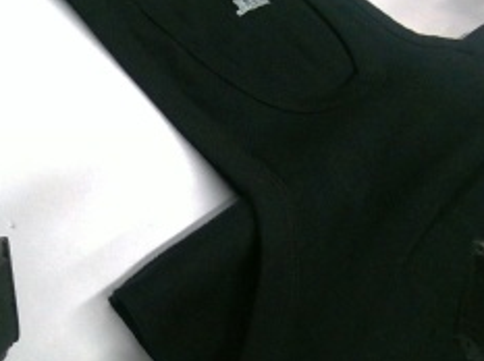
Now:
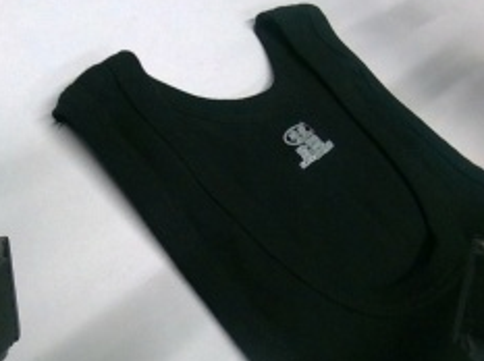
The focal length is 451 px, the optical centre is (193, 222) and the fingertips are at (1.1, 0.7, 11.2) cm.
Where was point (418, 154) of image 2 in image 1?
[349, 14]
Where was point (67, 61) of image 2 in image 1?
out of view
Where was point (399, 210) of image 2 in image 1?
[326, 51]
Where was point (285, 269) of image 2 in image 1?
[216, 76]
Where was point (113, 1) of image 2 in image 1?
out of view
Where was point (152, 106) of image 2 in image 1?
out of view
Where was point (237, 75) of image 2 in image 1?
out of view
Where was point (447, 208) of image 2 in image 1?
[373, 54]
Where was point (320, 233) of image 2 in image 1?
[251, 57]
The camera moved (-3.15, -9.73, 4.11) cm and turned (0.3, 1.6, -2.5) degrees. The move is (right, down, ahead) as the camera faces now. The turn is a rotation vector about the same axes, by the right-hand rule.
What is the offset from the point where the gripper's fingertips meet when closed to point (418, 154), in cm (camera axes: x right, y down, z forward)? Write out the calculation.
In image 1: (349, 14)
Lens distortion: small
Without the rotation = (349, 14) rotated by (-0.3, -1.6, 2.5) degrees = (343, 25)
Parallax in y = 25 − 154 = -129 px
Pixels from centre = 25 − 222 = -197 px
Depth = (focal length × move down − pixels from centre × move ahead) ÷ parallax = (451 × (-9.73) − (-197) × 4.11) ÷ (-129) = (-4388.23 − (-809.67)) ÷ (-129) = -3578.56 ÷ (-129) = 27.7 cm
Right of the camera ≈ 13.9 cm
Down from the camera ≈ -4.3 cm
From the fingertips = (right, down, depth) − fingertips = (13.9, -4.3, 27.7) − (1.1, 0.7, 11.2) = (12.8, -5.0, 16.5) cm
Is that point where the fingertips would close? no
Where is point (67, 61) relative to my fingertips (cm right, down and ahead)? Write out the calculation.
In image 1: out of view, so can't triangulate
Depth ≈ 21.6 cm
Right of the camera = (x − centre x) × depth ÷ focal length = (67 − 193) × 21.6 ÷ 451 = -6.0 cm
Down from the camera = (y − centre y) × depth ÷ focal length = (61 − 222) × 21.6 ÷ 451 = -7.7 cm
From the fingertips = (right, down, depth) − fingertips = (-6.0, -7.7, 21.6) − (1.1, 0.7, 11.2) = (-7.1, -8.4, 10.4) cm
Is that point where the fingertips would close? no
